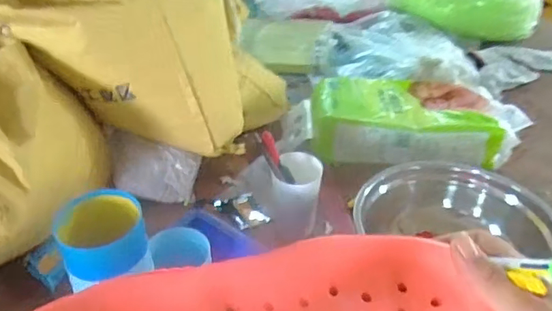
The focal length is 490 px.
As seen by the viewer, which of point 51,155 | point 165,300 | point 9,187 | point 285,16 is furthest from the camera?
point 285,16

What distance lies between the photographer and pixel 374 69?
3.280 ft

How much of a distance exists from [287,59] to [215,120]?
0.419 m

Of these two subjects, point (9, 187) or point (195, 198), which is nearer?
point (9, 187)

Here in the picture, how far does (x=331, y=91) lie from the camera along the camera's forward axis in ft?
2.696

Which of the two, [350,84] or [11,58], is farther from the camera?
[350,84]

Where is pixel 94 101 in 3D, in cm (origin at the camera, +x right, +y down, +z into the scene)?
(-23.4, -6.9, 63.6)

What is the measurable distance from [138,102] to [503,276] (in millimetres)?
486

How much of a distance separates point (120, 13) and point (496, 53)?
2.876 ft

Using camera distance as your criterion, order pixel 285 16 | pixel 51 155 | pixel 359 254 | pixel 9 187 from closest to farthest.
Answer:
1. pixel 359 254
2. pixel 9 187
3. pixel 51 155
4. pixel 285 16

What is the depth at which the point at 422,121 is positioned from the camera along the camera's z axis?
2.479 ft

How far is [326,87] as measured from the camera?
2.772 ft

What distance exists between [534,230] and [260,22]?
895 millimetres

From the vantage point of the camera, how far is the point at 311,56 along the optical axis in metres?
1.035

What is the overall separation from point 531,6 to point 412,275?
3.558 feet

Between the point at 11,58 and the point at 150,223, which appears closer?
the point at 11,58

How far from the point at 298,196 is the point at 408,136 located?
0.245 meters

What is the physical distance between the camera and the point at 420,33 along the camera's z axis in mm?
1124

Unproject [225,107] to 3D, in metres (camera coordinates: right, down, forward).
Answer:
(-0.070, -0.067, 0.689)

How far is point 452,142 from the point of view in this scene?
74.5 cm

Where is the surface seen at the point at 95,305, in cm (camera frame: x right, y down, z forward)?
(-10.6, 8.8, 29.0)

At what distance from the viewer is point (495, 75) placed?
3.192ft

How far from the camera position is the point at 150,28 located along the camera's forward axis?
604mm
